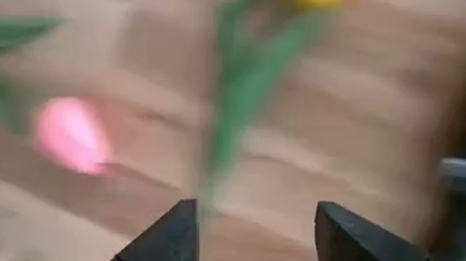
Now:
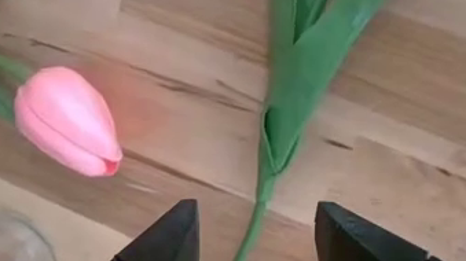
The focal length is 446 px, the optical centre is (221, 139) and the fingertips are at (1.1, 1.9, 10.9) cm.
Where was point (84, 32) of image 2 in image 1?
[85, 74]
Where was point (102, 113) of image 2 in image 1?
[97, 129]
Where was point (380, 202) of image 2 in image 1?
[280, 197]
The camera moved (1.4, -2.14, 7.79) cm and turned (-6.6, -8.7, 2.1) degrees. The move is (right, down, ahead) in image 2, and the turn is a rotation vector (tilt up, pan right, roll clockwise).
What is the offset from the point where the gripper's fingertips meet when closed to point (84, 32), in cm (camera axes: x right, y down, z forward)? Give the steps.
Match in image 1: (85, 74)
Lens distortion: small
Without the rotation = (85, 74) rotated by (6.6, 8.7, -2.1) degrees = (151, 27)
Shift in x = 151 - 84 = 67 px
Pixels from centre = 151 - 221 = -70 px
Depth = (focal length * move right - pixels from centre * move ahead) / shift = (446 * 1.4 - (-70) * 7.79) / 67 = (624.4 - (-545.3)) / 67 = 1169.7 / 67 = 17.5 cm
Right of the camera = (x - centre x) * depth / focal length = (84 - 221) * 17.5 / 446 = -5.4 cm
Down from the camera = (y - centre y) * depth / focal length = (32 - 139) * 17.5 / 446 = -4.2 cm
Offset = (right, down, depth) - fingertips = (-5.4, -4.2, 17.5) - (1.1, 1.9, 10.9) = (-6.5, -6.1, 6.6) cm
Between the fingers? no
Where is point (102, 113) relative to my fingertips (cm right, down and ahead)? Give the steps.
Match in image 1: (97, 129)
Lens distortion: small
Without the rotation = (97, 129) rotated by (6.6, 8.7, -2.1) degrees = (166, 81)
Shift in x = 166 - 102 = 64 px
Pixels from centre = 166 - 221 = -55 px
Depth = (focal length * move right - pixels from centre * move ahead) / shift = (446 * 1.4 - (-55) * 7.79) / 64 = (624.4 - (-428.45)) / 64 = 1052.85 / 64 = 16.5 cm
Right of the camera = (x - centre x) * depth / focal length = (102 - 221) * 16.5 / 446 = -4.4 cm
Down from the camera = (y - centre y) * depth / focal length = (113 - 139) * 16.5 / 446 = -1.0 cm
Offset = (right, down, depth) - fingertips = (-4.4, -1.0, 16.5) - (1.1, 1.9, 10.9) = (-5.5, -2.9, 5.6) cm
Between the fingers? no
